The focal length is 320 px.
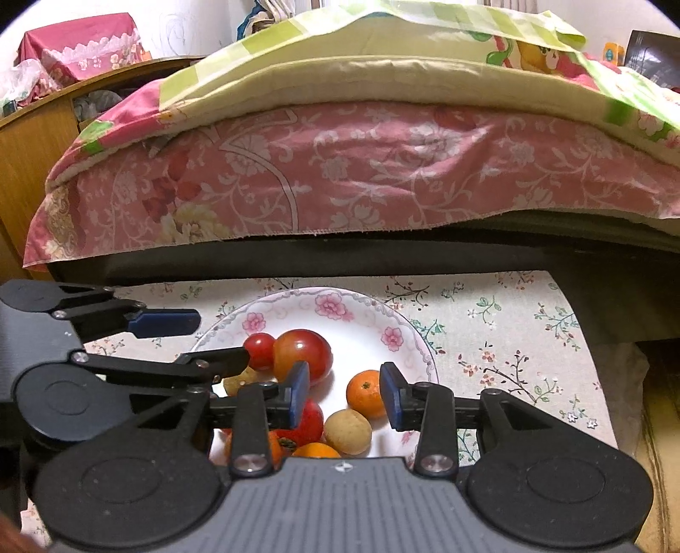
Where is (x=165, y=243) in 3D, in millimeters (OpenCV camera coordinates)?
(-188, -54, 294)

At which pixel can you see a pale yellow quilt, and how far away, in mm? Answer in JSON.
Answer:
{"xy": [383, 81], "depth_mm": 211}

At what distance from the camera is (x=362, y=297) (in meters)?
0.236

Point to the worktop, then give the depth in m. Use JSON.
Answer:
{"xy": [510, 332], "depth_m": 0.228}

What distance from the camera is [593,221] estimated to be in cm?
23.2

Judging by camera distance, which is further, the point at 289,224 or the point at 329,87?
the point at 289,224

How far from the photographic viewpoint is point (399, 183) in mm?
233

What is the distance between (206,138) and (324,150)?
0.381 feet

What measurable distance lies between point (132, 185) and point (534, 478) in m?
0.380

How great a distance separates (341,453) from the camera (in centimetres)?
16.4

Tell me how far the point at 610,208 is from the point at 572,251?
6.0cm

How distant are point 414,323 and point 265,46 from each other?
0.293 meters

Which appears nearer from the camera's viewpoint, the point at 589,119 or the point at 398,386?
the point at 398,386

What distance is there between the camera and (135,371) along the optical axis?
4.15 inches

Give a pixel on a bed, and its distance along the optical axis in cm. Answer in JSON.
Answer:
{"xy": [340, 179], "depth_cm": 24.5}

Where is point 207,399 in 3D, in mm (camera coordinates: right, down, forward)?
(-41, 31, 84)

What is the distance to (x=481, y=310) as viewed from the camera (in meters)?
0.251

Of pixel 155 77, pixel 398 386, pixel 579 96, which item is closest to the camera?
pixel 398 386

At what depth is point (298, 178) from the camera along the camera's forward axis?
251 mm

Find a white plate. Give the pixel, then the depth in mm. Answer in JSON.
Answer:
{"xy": [340, 307], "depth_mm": 243}

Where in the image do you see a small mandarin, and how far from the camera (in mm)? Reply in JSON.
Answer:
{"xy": [366, 394], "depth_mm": 180}

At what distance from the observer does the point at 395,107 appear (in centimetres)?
22.7
